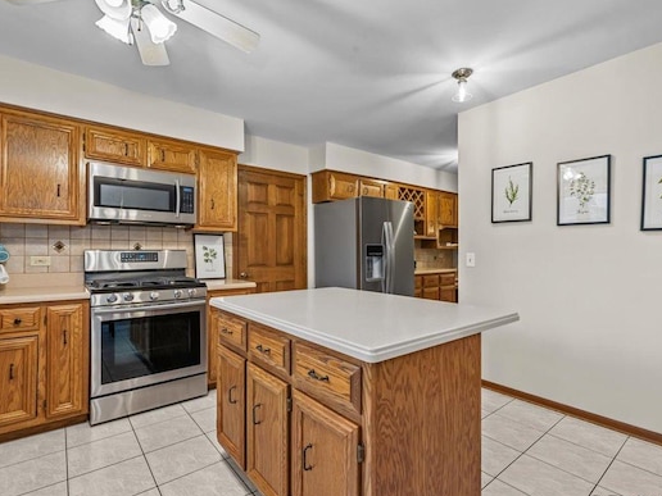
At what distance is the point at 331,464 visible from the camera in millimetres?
1181

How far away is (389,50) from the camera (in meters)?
2.27

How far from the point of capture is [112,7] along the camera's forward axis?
4.47 feet

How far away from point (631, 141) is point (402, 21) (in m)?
1.66

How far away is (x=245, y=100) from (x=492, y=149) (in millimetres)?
2101

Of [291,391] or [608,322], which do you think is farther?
[608,322]

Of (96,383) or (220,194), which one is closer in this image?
(96,383)

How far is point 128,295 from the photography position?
2.49m

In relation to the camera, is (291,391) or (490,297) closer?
(291,391)

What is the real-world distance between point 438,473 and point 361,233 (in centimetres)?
273

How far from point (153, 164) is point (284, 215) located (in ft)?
5.19

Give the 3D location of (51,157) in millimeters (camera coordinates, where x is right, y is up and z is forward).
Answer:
(-1980, 645, 2525)

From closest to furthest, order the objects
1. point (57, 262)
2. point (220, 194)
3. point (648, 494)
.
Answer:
point (648, 494) → point (57, 262) → point (220, 194)

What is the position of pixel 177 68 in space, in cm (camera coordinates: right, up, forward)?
(-105, 123, 246)

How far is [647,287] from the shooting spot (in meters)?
2.25

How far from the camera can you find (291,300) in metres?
1.87

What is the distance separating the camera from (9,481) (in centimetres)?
179

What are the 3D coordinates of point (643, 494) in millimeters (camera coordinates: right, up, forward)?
(1507, -1190, 1726)

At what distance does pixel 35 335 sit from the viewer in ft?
7.27

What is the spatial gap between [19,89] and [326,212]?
110 inches

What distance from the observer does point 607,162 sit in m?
2.39

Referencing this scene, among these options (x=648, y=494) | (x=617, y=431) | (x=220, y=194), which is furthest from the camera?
(x=220, y=194)

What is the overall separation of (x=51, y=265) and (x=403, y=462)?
115 inches
